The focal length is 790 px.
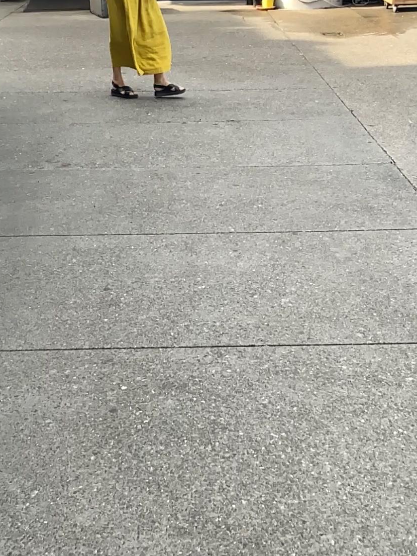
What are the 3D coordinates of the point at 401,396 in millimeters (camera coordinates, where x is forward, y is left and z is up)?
(2518, -613, -377)

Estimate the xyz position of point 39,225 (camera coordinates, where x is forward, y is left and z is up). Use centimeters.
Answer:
(395, 84, 26)

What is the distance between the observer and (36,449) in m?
2.28

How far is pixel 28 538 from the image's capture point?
76.6 inches

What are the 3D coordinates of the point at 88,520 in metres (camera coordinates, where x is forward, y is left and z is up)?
(2.01, 0.31, -0.62)

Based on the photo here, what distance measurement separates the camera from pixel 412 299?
315 cm

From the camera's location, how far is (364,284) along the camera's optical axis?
3.28m

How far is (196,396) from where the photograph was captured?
99.6 inches

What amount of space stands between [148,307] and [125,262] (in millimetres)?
462

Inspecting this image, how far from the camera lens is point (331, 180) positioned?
180 inches

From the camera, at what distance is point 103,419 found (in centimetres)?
242

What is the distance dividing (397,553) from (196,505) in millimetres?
520

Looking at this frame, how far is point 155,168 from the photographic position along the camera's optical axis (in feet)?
15.7

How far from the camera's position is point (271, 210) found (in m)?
4.13
